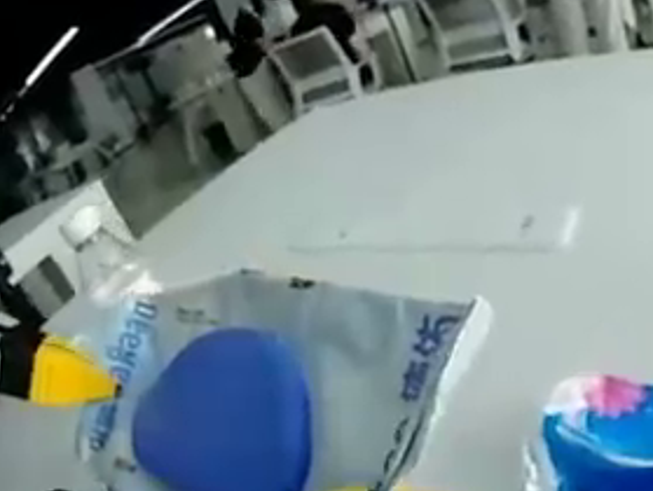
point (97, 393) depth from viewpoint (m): 0.226
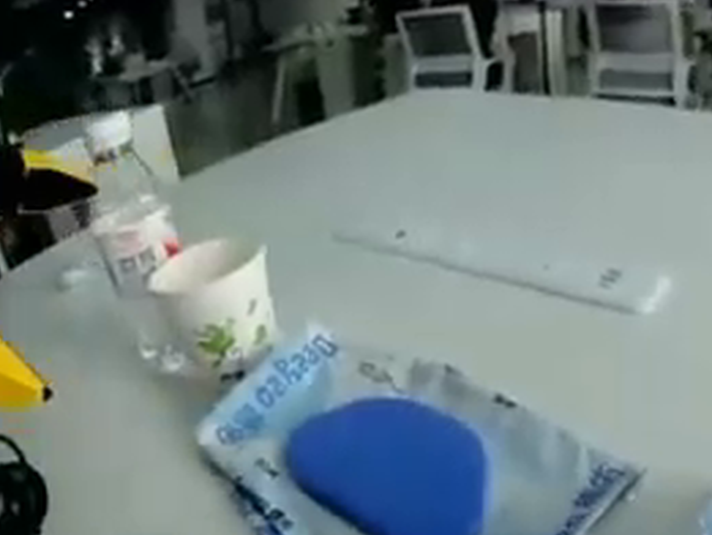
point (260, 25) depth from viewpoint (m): 5.035
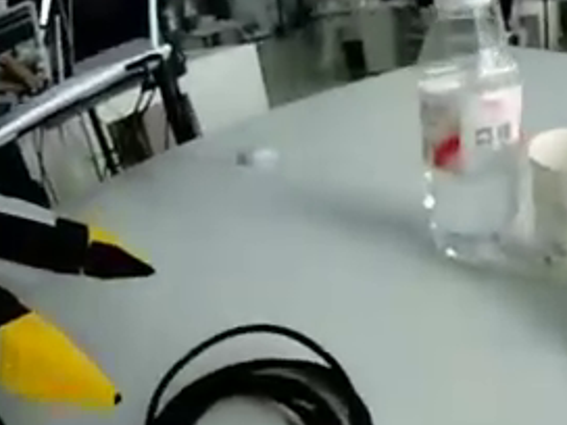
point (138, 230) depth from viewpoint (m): 0.417
